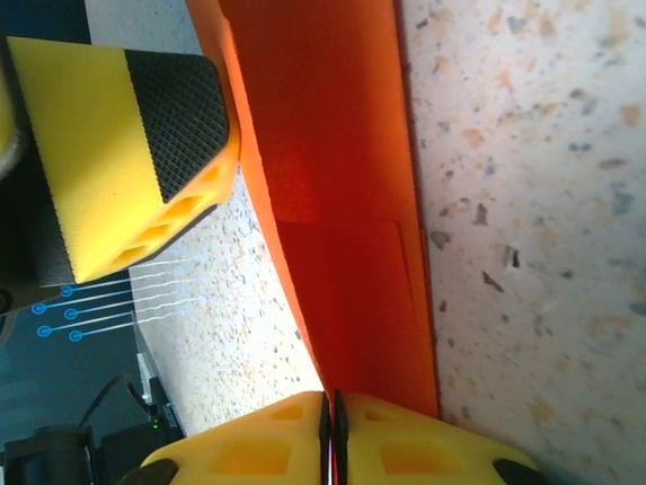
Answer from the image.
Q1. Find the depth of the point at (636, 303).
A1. around 0.049 m

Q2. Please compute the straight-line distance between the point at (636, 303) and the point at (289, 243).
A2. around 0.057 m

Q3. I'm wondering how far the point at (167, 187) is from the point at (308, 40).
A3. around 0.038 m

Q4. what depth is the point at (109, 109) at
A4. around 0.086 m

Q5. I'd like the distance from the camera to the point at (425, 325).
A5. around 0.076 m

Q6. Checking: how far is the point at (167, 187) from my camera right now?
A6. around 0.086 m

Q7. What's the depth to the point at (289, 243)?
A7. around 0.086 m

